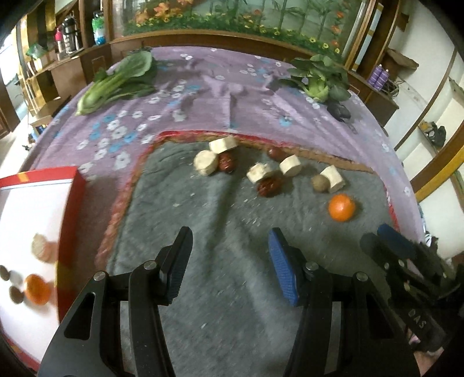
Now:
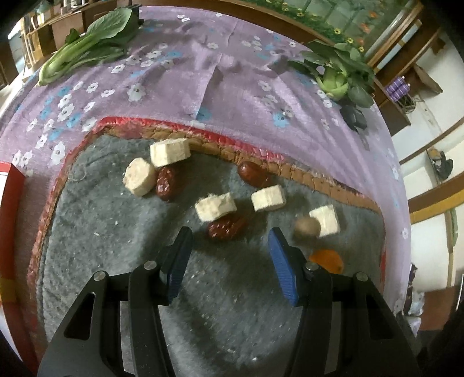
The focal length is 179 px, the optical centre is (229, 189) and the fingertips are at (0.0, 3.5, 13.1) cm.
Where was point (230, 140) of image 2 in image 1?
[257, 137]
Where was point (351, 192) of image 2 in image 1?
[347, 161]
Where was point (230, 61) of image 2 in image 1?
[239, 88]
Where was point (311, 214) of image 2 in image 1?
[321, 173]
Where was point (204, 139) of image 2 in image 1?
[240, 138]
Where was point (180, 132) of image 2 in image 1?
[224, 136]
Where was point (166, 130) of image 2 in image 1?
[214, 135]
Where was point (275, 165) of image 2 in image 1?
[288, 149]
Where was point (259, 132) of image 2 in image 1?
[272, 132]
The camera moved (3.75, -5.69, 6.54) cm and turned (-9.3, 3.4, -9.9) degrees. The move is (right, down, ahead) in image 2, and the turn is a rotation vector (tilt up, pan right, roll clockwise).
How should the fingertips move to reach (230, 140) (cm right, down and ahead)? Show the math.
Same point in image 1: (257, 137)
Lens distortion: small
With the camera's turn undone = (257, 137) rotated by (9.3, -3.4, 9.9) degrees = (259, 110)
Parallax in y = 110 − 140 = -30 px
Pixels from centre = 110 − 189 = -79 px
Depth = (focal length × move down − pixels from centre × move ahead) ÷ parallax = (179 × (-5.69) − (-79) × 6.54) ÷ (-30) = (-1018.51 − (-516.66)) ÷ (-30) = -501.85 ÷ (-30) = 16.7 cm
Right of the camera = (x − centre x) × depth ÷ focal length = (230 − 229) × 16.7 ÷ 179 = 0.1 cm
Down from the camera = (y − centre y) × depth ÷ focal length = (140 − 189) × 16.7 ÷ 179 = -4.6 cm
Offset = (right, down, depth) − fingertips = (0.1, -4.6, 16.7) − (0.0, 3.5, 13.1) = (0.1, -8.1, 3.6) cm
Between the fingers? no
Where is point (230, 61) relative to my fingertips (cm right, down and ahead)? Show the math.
Same point in image 1: (239, 88)
Lens distortion: too large to triangulate
Depth ≈ 21.1 cm
Right of the camera ≈ 0.2 cm
Down from the camera ≈ -18.5 cm
Offset = (right, down, depth) − fingertips = (0.2, -18.5, 21.1) − (0.0, 3.5, 13.1) = (0.2, -22.0, 8.0) cm
Between the fingers? no
